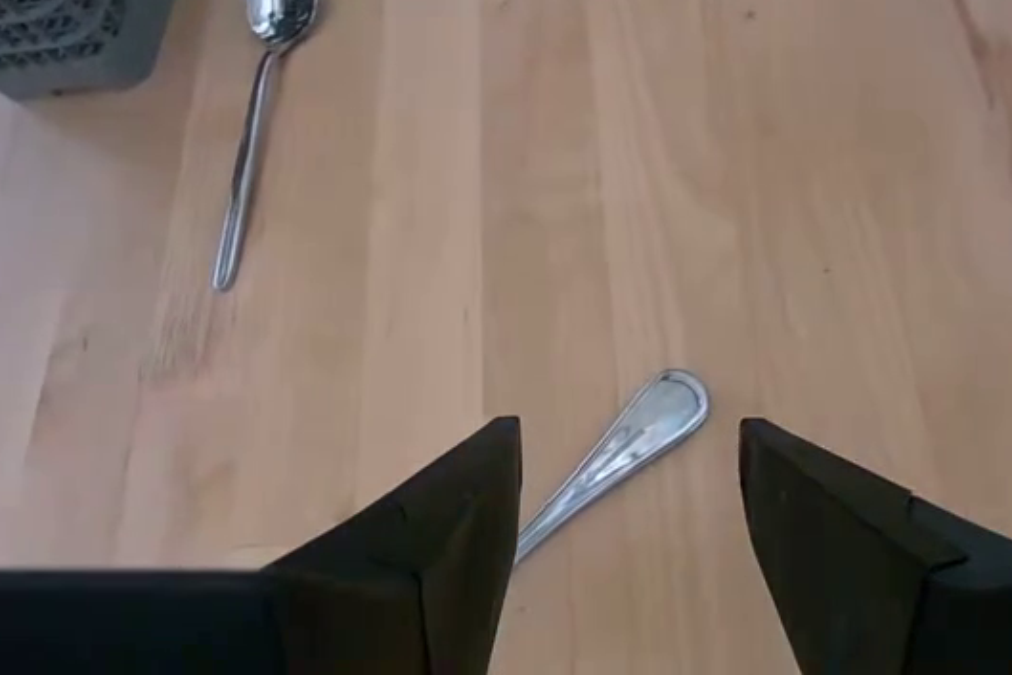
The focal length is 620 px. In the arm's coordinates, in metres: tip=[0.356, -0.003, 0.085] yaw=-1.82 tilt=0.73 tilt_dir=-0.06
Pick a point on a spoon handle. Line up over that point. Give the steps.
Spoon handle: at (626, 440)
Going straight down, the gripper lands at: (669, 501)
Gap right in the image ~ -0.013 m
Gap up in the image ~ 0.019 m
Image right, in the arm's axes = (cos(yaw), sin(yaw)) = (cos(-1.82), sin(-1.82)) = (-0.247, -0.969)
Image up, in the arm's axes = (-sin(yaw), cos(yaw)) = (0.969, -0.247)
Move = gap right * image right + gap up * image up = -0.013 * (-0.247, -0.969) + 0.019 * (0.969, -0.247) = (0.022, 0.008) m
Goal = tip + move = (0.356, -0.003) + (0.022, 0.008) = (0.378, 0.005) m
Length of the move = sqrt(0.022**2 + 0.008**2) = 0.023 m
Lined up already (within 0.02 m)? 0.023 >= 0.02, so no
